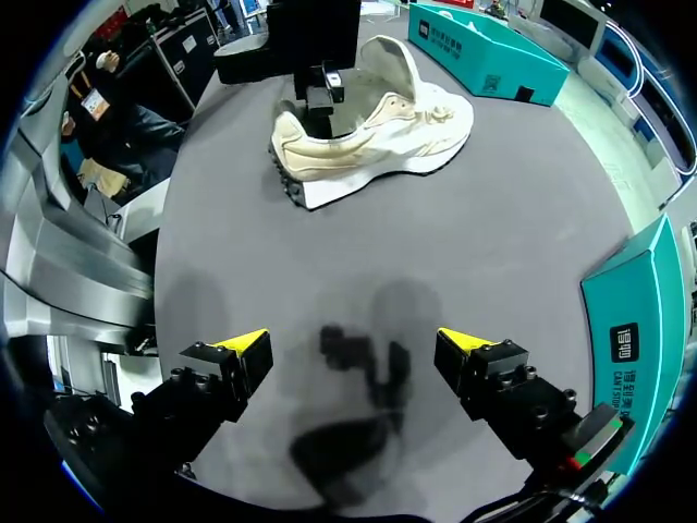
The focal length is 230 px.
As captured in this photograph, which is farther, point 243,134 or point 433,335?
point 243,134

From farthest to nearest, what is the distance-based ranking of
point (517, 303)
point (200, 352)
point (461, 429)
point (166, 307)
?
point (166, 307)
point (517, 303)
point (461, 429)
point (200, 352)

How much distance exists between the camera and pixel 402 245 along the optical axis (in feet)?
0.82

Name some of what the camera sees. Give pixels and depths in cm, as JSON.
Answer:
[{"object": "shoe", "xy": [375, 131], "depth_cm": 20.3}]

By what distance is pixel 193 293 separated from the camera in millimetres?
243

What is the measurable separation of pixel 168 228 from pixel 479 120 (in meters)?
0.56

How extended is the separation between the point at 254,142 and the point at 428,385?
0.41 meters

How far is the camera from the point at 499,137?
30.3cm

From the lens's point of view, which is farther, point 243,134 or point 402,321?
point 243,134

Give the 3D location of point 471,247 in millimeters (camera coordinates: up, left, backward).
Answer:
(3, -136, -243)

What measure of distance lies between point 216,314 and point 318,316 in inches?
5.05

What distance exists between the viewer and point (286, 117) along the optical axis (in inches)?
7.21

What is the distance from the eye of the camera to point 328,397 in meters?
0.20

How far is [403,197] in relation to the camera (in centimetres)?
27.0

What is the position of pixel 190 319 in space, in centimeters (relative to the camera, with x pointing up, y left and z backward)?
(-8.8, 20.9, -23.1)

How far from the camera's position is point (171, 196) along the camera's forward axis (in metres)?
0.30

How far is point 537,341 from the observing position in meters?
0.20

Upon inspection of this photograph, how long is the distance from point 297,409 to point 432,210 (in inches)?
10.64
